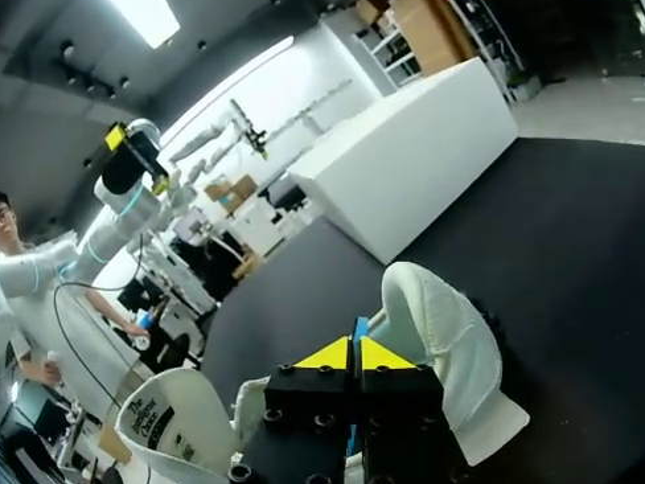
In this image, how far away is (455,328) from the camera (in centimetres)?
10.4

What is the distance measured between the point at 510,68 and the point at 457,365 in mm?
3453

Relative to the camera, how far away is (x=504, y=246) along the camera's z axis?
226 mm

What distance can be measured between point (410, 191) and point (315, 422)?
29.5cm

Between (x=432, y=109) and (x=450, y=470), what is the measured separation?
1.137 ft

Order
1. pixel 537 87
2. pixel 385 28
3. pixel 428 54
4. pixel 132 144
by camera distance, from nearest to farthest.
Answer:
pixel 132 144 → pixel 537 87 → pixel 428 54 → pixel 385 28

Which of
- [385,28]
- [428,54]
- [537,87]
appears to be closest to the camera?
[537,87]

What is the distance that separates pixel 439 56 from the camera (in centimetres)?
243.2

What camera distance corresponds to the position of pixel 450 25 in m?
2.096

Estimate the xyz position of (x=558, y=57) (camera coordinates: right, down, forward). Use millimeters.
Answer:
(3298, -2709, 2256)

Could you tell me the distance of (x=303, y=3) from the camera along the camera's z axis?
3.669m

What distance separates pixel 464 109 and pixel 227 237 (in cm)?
450.7

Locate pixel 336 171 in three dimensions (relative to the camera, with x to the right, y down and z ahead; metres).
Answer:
(0.014, -0.075, 0.292)

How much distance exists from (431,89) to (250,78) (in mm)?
4773

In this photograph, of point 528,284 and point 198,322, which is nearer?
point 528,284

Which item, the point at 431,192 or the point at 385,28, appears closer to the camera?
the point at 431,192

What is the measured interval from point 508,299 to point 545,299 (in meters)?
0.033

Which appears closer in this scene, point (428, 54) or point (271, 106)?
point (428, 54)

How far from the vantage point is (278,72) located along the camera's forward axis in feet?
13.459

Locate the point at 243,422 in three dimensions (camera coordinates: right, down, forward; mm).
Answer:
(-46, 99, 127)

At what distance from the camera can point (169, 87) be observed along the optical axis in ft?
12.453

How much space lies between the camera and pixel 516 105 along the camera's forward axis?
2.215 m

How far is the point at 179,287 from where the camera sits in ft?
6.579
